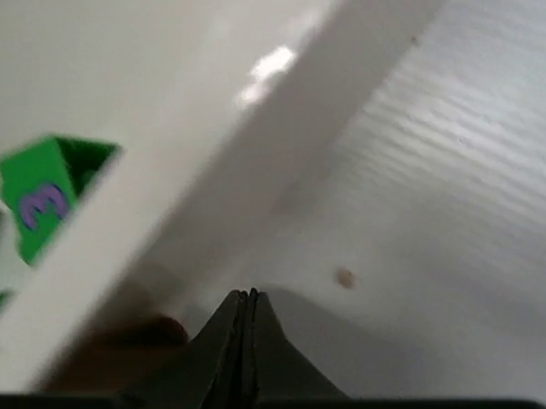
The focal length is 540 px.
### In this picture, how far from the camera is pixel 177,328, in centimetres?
Estimated at 15.0 cm.

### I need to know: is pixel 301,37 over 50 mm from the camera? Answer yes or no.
yes

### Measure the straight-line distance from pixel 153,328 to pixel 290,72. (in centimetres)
8.3 cm or so.

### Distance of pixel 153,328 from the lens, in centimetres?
That's 14.1 cm.

